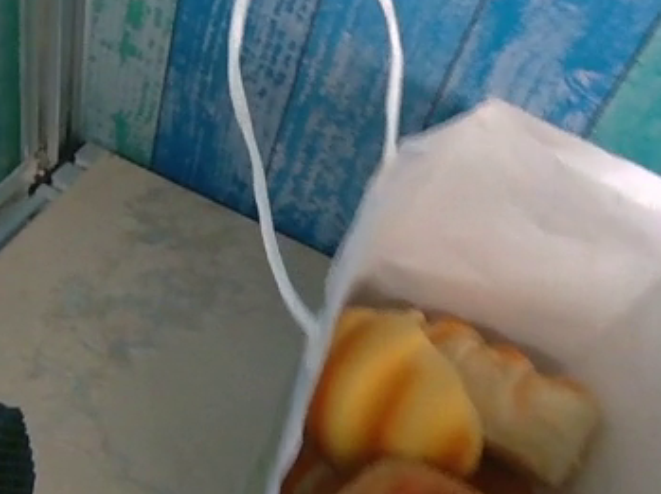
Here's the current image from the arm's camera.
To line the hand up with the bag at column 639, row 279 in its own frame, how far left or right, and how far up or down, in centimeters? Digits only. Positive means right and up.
[+12.5, -11.6]
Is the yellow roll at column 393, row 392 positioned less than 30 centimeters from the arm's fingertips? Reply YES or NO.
YES
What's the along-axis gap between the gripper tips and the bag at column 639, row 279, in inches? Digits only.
8.2
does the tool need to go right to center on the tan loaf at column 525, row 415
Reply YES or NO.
YES
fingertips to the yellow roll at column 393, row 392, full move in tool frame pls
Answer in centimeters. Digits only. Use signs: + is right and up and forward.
[+1.2, -12.9, +14.8]
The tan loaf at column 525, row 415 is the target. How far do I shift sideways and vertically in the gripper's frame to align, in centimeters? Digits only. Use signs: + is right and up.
[+7.2, -16.5]
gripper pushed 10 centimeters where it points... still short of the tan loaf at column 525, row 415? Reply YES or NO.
YES
